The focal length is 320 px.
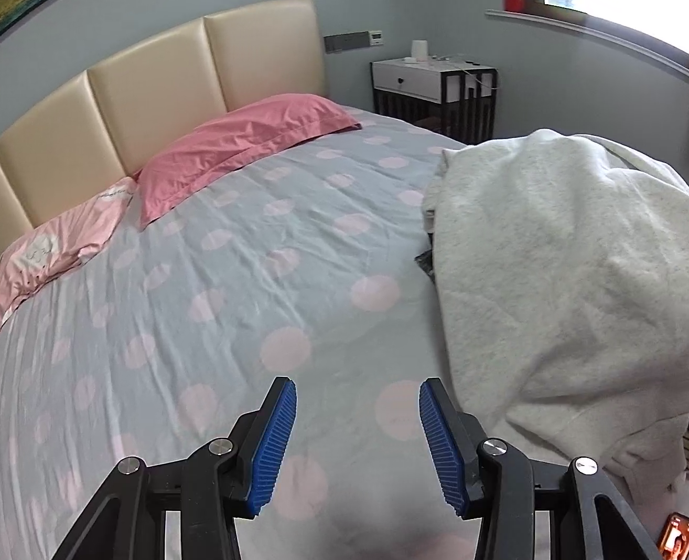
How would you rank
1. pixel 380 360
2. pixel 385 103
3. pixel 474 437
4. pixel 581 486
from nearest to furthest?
pixel 581 486, pixel 474 437, pixel 380 360, pixel 385 103

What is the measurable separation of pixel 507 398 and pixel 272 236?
48.3cm

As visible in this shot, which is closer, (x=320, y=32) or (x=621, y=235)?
(x=621, y=235)

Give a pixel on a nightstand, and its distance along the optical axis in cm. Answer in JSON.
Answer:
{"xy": [435, 87], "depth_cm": 112.0}

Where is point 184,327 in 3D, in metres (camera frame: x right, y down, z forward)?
(-0.258, 0.073, 0.469)

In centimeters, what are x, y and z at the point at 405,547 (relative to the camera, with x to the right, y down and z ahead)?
(5.7, 25.6, 22.5)

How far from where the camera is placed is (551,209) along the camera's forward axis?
23.9 cm

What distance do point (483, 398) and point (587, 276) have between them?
0.149 meters

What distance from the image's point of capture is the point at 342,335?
415mm

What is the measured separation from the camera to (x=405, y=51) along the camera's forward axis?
1.395 meters

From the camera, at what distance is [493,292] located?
26.9cm

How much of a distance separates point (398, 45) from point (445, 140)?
1.009 metres

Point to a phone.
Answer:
(677,544)

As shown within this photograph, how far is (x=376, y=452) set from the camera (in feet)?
0.991

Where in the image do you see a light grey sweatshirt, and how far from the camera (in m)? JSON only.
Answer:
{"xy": [577, 271], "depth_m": 0.205}

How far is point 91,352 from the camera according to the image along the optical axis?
461mm

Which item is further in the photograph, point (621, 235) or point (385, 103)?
point (385, 103)

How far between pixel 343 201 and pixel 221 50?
0.898 m

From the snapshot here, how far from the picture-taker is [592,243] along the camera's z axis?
20.1 centimetres

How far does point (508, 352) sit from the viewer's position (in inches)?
9.90

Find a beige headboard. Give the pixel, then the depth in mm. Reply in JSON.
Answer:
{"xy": [147, 87], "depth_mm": 842}
